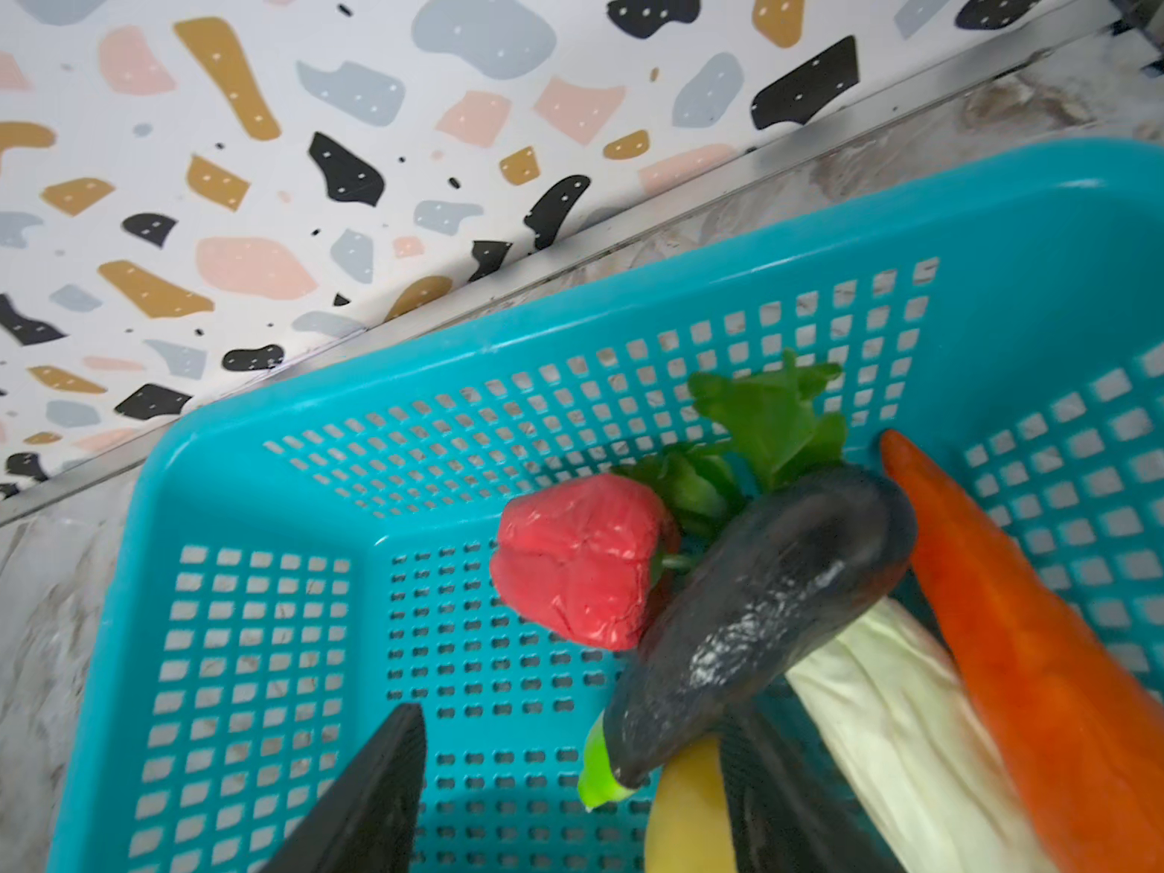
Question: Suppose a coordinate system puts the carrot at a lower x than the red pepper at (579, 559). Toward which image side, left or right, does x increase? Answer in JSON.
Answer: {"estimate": "left"}

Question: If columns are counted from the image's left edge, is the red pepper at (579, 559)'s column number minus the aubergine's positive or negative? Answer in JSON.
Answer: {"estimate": "negative"}

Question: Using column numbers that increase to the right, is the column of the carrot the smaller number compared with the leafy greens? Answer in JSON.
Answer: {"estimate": "no"}

